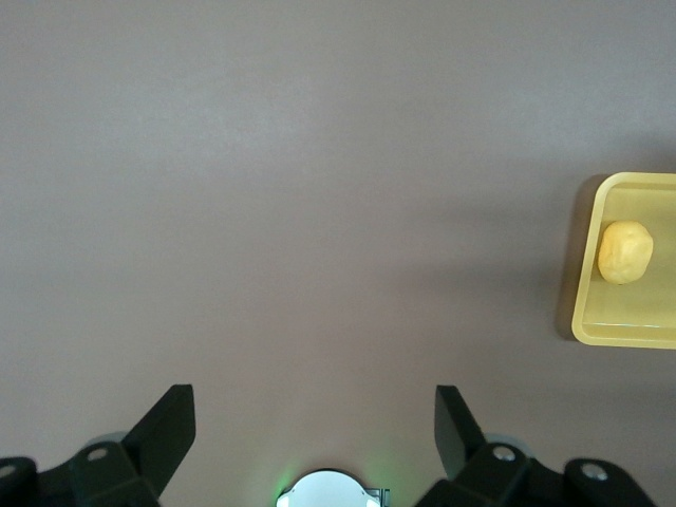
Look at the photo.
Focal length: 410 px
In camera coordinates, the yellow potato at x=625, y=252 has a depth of 22.2 inches.
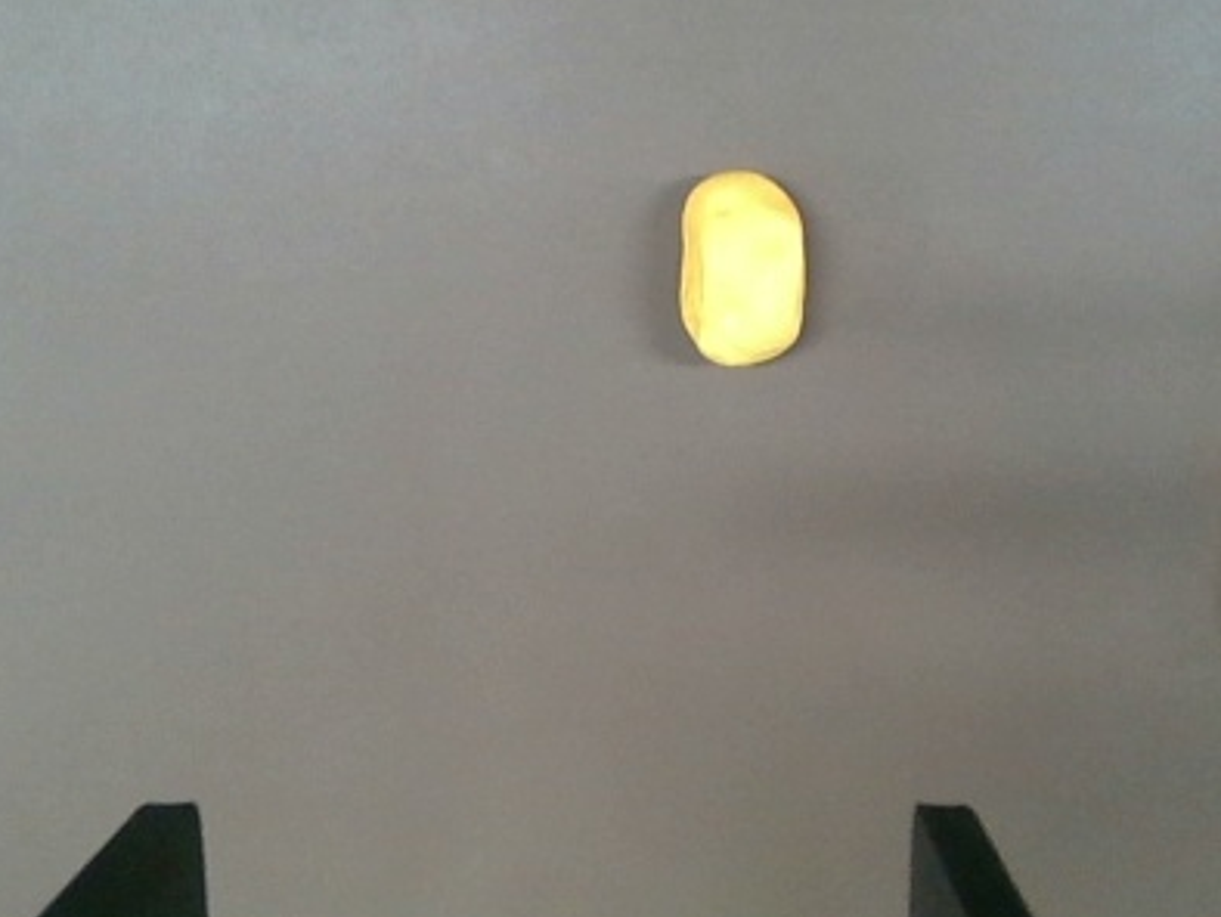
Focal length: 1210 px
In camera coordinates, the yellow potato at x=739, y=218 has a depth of 21.6 inches.
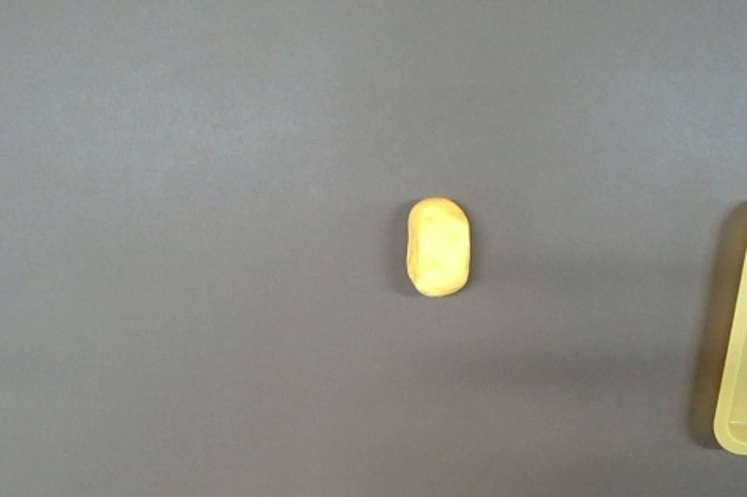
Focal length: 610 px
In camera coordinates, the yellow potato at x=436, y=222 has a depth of 21.5 inches.
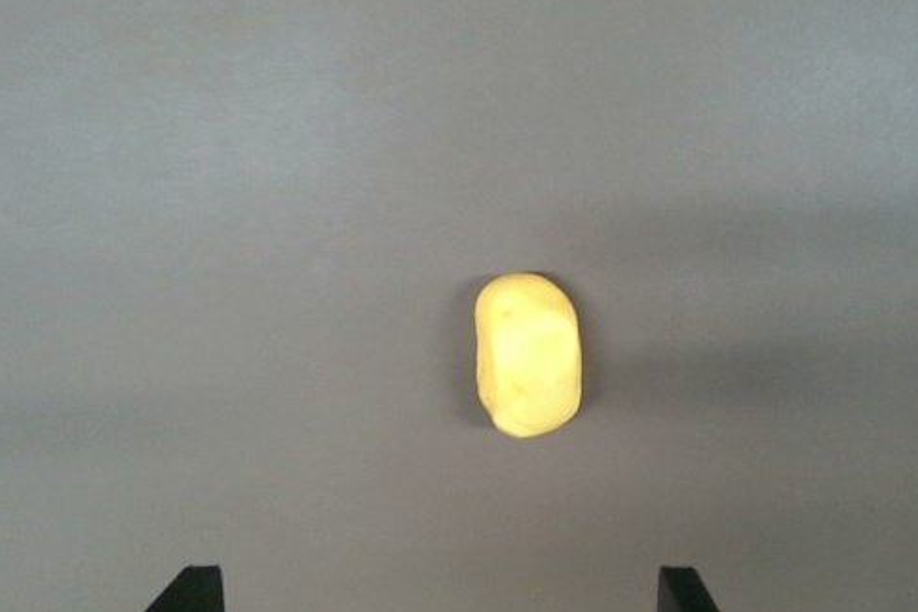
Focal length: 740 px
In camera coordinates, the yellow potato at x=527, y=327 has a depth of 15.0 inches.
